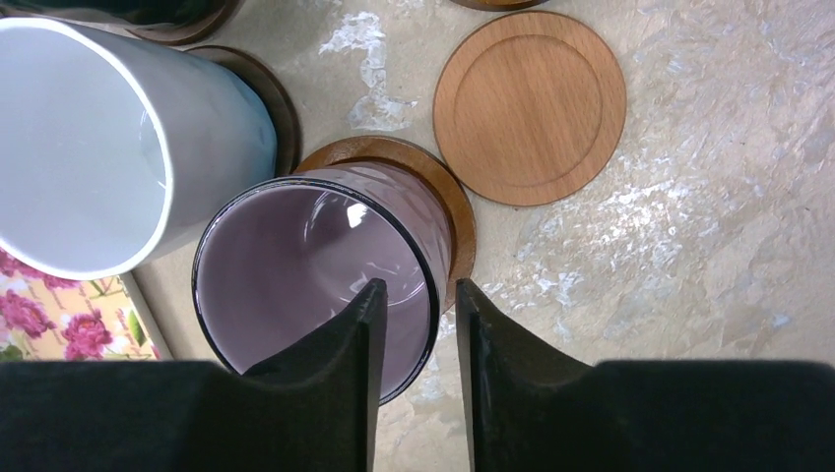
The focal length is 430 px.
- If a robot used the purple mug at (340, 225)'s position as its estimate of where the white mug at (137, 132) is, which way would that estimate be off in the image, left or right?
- Right
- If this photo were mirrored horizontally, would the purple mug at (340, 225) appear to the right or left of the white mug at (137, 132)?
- Left
